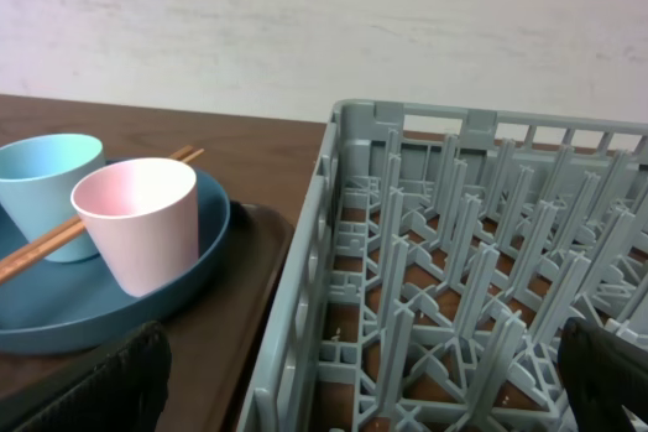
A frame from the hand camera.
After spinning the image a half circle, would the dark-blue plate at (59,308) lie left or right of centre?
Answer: right
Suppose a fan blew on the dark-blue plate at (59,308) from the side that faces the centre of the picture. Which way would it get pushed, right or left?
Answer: left
